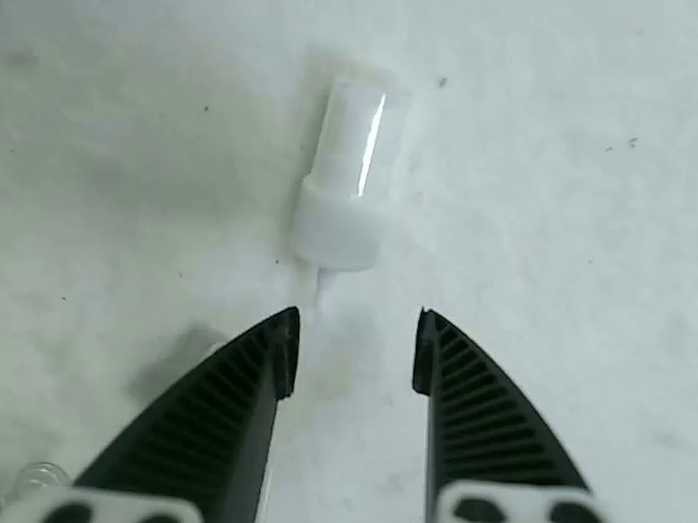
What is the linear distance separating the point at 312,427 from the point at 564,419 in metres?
0.078

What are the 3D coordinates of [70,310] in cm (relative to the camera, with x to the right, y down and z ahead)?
(-8.4, 1.5, 16.7)

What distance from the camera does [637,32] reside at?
0.403ft

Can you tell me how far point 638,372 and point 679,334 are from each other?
15mm

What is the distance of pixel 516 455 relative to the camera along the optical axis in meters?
0.088

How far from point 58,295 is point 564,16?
15.4 cm

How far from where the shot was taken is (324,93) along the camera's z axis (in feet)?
0.440

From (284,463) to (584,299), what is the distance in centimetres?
11.0

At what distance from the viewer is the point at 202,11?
12.8cm

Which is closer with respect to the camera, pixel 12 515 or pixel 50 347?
pixel 12 515

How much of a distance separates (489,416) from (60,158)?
0.125 metres

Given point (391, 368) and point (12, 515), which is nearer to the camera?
point (12, 515)

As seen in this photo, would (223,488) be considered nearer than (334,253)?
Yes

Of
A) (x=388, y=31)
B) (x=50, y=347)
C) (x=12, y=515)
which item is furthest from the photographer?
(x=50, y=347)

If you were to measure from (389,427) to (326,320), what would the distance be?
0.142 ft

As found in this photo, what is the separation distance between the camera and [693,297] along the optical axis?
14.8cm

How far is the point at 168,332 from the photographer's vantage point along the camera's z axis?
0.548ft

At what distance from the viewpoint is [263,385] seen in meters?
0.110

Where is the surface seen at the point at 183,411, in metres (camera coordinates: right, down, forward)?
(-0.029, 0.027, 0.098)

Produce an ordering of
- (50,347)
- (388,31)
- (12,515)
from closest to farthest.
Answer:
1. (12,515)
2. (388,31)
3. (50,347)

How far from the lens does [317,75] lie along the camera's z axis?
13.2 centimetres

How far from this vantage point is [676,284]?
0.483 feet

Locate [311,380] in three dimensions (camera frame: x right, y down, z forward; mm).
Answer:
(-12, 37, 170)
